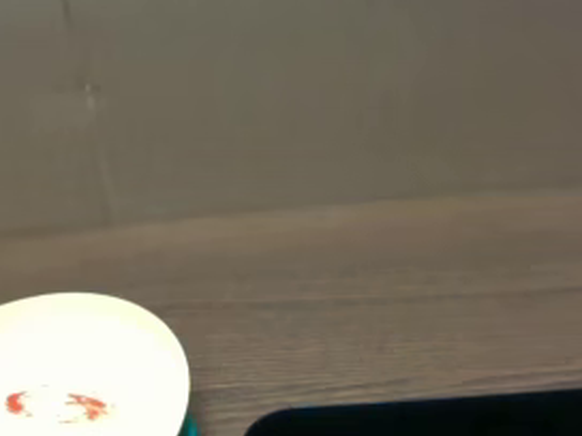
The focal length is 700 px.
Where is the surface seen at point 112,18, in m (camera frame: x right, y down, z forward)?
(-0.152, -0.169, 0.575)

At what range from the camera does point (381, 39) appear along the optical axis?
591 mm

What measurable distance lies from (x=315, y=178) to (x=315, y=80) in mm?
88

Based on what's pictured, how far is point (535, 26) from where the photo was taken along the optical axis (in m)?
0.591

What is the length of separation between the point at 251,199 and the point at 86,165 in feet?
0.510

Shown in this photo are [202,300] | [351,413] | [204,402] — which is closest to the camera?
[351,413]

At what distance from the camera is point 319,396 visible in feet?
1.300

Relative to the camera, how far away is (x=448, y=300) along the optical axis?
0.480 meters

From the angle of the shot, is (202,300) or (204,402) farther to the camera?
(202,300)

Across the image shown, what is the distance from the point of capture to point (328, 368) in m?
0.419

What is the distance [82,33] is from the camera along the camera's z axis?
57.9 cm

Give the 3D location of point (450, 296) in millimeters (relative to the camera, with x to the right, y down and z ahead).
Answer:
(103, 52, 483)

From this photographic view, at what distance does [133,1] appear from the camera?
0.571 m

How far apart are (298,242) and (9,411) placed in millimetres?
277

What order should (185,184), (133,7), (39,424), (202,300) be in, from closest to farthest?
(39,424)
(202,300)
(133,7)
(185,184)

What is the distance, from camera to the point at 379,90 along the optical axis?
60.7 cm

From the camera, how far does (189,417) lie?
0.360m

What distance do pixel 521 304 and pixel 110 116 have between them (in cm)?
36.6

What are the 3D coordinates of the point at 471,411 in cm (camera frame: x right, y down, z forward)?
(7.6, 8.3, 30.9)

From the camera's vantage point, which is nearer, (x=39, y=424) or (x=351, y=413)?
(x=351, y=413)

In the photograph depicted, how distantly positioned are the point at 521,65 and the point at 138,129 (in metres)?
0.324

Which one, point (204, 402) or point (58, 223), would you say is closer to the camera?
point (204, 402)

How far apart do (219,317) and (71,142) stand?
0.804 feet
